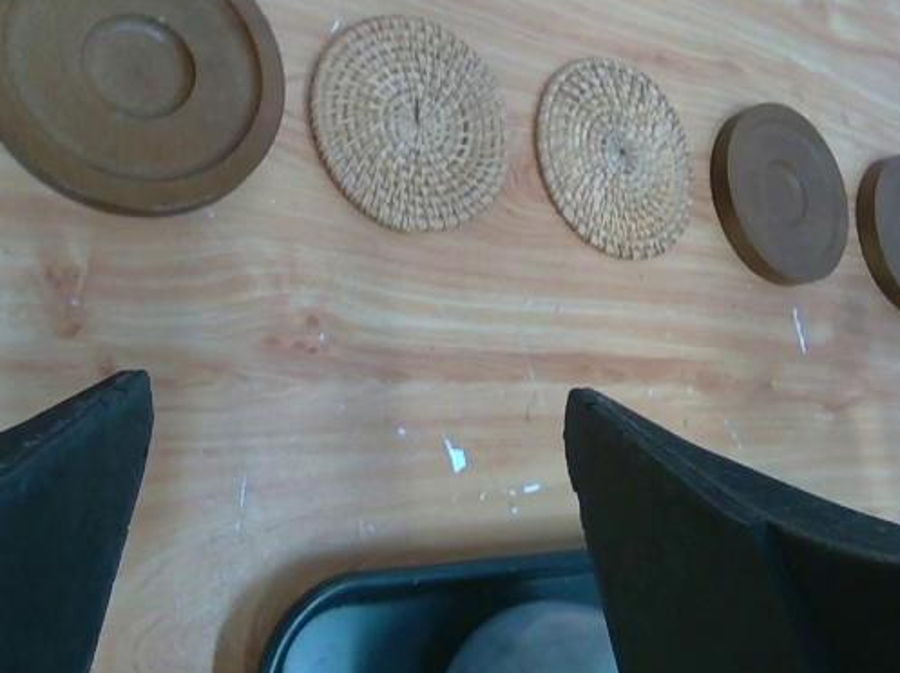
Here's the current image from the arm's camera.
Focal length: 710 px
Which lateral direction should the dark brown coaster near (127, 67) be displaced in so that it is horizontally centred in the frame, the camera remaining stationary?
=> right
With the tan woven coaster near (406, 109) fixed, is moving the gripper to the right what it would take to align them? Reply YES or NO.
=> YES
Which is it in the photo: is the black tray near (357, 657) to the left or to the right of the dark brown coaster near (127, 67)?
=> right
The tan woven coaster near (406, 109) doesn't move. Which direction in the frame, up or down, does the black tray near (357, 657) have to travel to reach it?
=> up
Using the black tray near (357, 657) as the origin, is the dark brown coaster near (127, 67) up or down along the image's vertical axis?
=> up
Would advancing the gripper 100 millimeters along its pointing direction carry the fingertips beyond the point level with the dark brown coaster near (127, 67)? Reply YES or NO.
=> NO
